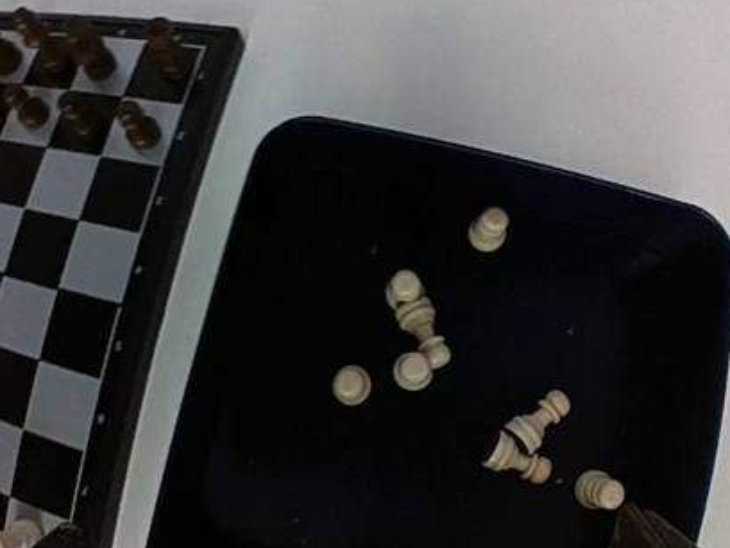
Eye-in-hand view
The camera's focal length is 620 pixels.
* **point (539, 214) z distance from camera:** 0.24 m.
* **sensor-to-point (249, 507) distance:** 0.24 m.
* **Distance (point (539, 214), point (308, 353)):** 0.11 m.
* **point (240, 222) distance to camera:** 0.21 m.
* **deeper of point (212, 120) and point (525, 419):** Point (212, 120).
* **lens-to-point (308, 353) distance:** 0.25 m.
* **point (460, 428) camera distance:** 0.25 m.
